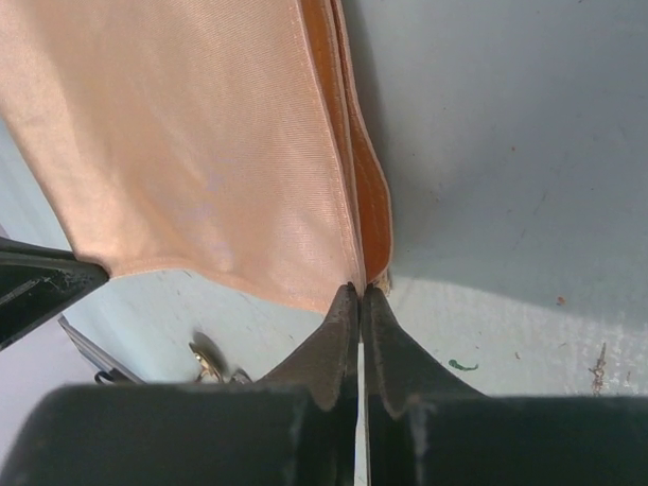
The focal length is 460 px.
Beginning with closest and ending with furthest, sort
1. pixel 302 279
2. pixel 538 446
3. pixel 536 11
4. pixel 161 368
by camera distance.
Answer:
pixel 538 446 < pixel 536 11 < pixel 302 279 < pixel 161 368

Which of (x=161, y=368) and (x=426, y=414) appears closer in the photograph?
(x=426, y=414)

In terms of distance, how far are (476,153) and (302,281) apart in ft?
0.298

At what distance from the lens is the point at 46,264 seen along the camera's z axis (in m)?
0.287

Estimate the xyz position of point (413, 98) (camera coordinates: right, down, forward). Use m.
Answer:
(0.022, -0.036, 0.112)

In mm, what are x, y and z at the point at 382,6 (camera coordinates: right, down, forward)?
(14, -55, 105)

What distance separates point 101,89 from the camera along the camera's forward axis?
0.211 metres

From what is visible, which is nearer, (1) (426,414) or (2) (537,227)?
(1) (426,414)

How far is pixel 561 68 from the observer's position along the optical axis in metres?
0.085

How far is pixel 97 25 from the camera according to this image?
184 millimetres

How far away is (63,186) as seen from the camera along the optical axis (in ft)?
0.902

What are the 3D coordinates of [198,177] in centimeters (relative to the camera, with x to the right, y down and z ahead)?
(-5.1, -2.7, 19.2)

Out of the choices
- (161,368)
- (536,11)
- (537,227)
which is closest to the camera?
(536,11)

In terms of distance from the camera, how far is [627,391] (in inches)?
4.46

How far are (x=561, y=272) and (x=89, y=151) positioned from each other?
0.237 m

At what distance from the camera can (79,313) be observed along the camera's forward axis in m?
0.658

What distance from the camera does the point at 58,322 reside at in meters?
0.851

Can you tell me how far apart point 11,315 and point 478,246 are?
284mm

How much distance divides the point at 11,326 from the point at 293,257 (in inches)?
8.37

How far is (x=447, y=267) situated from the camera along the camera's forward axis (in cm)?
13.5

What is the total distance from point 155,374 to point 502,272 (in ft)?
1.601

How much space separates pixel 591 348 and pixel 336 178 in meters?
0.084

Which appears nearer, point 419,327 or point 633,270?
point 633,270
